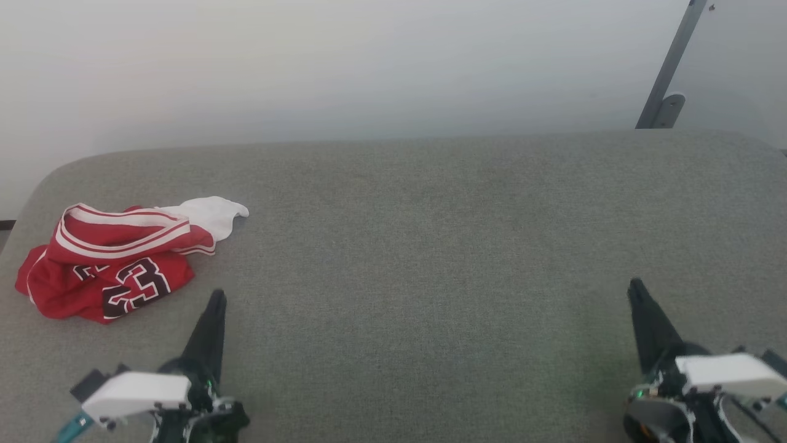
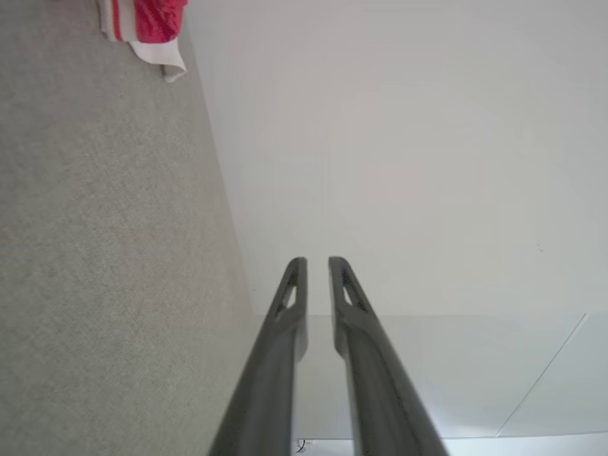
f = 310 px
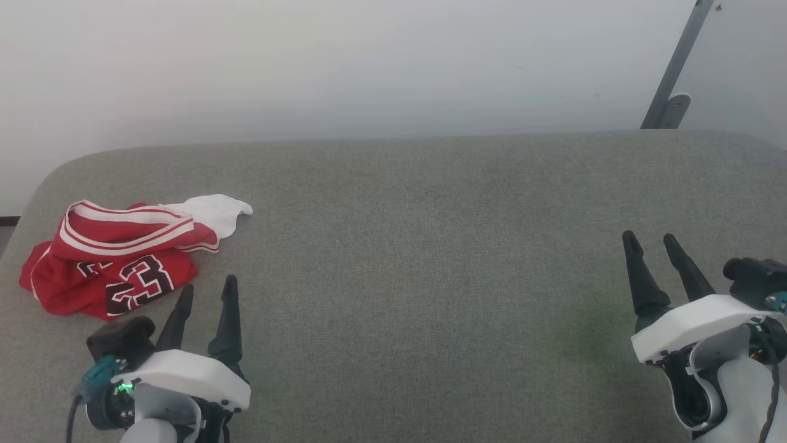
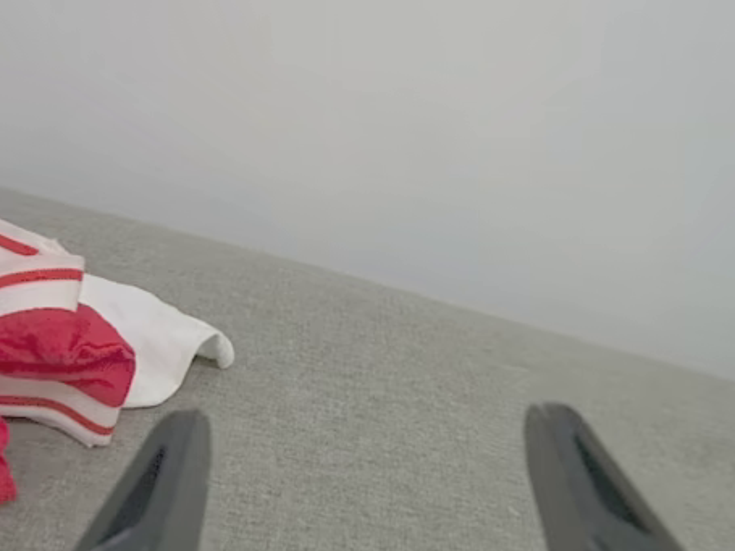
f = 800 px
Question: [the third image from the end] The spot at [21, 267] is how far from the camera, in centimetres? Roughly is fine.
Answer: 15cm

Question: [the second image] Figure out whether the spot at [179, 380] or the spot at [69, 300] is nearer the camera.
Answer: The spot at [69, 300]

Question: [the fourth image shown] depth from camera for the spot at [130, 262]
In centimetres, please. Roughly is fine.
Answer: 39cm

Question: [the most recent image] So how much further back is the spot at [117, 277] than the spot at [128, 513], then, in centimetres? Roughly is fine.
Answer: 29cm

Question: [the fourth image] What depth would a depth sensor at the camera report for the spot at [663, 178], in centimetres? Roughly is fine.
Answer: 59cm

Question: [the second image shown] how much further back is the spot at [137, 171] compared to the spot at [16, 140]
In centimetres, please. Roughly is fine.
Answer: 10cm

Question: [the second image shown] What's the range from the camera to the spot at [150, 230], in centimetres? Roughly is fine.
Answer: 26cm

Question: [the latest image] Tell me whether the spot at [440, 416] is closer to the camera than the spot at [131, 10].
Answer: Yes

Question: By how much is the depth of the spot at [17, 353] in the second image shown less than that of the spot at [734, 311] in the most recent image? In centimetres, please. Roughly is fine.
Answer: 50cm

